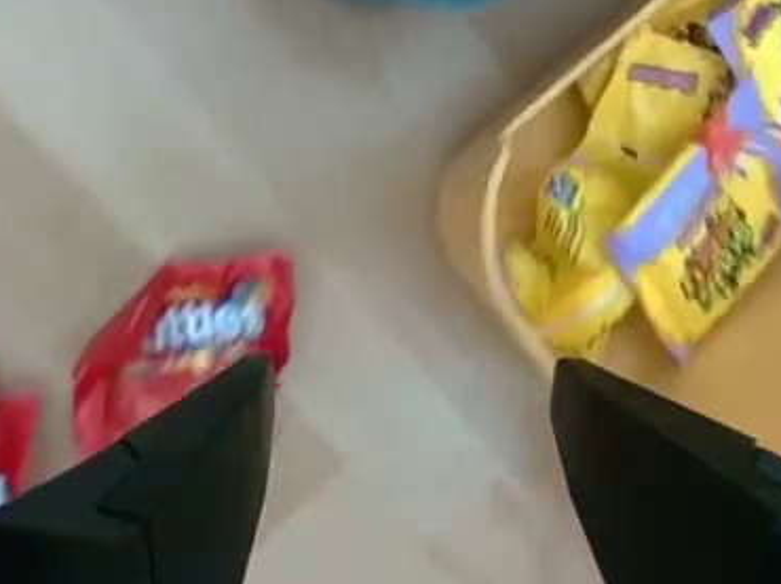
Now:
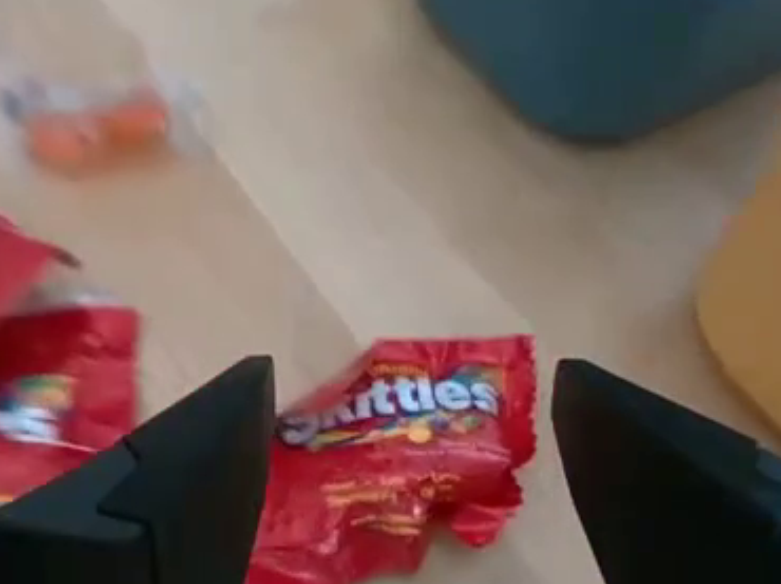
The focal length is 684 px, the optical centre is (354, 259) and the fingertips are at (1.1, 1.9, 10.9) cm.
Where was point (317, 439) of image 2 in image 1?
[127, 369]
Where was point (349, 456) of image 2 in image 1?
[153, 382]
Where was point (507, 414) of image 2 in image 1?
[270, 326]
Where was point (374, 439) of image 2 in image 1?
[169, 370]
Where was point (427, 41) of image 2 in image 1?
out of view
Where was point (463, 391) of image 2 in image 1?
[236, 315]
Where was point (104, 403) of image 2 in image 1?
out of view
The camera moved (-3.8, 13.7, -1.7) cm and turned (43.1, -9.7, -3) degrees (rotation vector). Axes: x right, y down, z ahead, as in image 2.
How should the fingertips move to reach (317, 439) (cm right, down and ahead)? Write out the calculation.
Same point in image 1: (127, 369)
Lens distortion: small
With the camera's turn undone = (127, 369) rotated by (-43.1, 9.7, 3) degrees = (138, 1087)
Shift in y = 1087 - 439 = 648 px
Pixels from centre = 1087 - 259 = 828 px
Depth = (focal length * move down - pixels from centre * move ahead) / shift = (684 * 13.7 - 828 * (-1.7)) / 648 = (9370.8 - (-1407.6)) / 648 = 10778.4 / 648 = 16.6 cm
Right of the camera = (x - centre x) * depth / focal length = (317 - 354) * 16.6 / 684 = -0.9 cm
Down from the camera = (y - centre y) * depth / focal length = (439 - 259) * 16.6 / 684 = 4.4 cm
From the fingertips = (right, down, depth) - fingertips = (-0.9, 4.4, 16.6) - (1.1, 1.9, 10.9) = (-2.0, 2.5, 5.7) cm
Would closing now pinch that exact spot? no
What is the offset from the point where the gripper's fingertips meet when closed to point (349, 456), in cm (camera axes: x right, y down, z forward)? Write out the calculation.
Same point in image 1: (153, 382)
Lens distortion: small
With the camera's turn undone = (153, 382) rotated by (-43.1, 9.7, 3) degrees = (169, 1126)
Shift in y = 1126 - 456 = 670 px
Pixels from centre = 1126 - 259 = 867 px
Depth = (focal length * move down - pixels from centre * move ahead) / shift = (684 * 13.7 - 867 * (-1.7)) / 670 = (9370.8 - (-1473.9)) / 670 = 10844.7 / 670 = 16.2 cm
Right of the camera = (x - centre x) * depth / focal length = (349 - 354) * 16.2 / 684 = -0.1 cm
Down from the camera = (y - centre y) * depth / focal length = (456 - 259) * 16.2 / 684 = 4.7 cm
From the fingertips = (right, down, depth) - fingertips = (-0.1, 4.7, 16.2) - (1.1, 1.9, 10.9) = (-1.2, 2.8, 5.3) cm
Would closing now pinch that exact spot? no
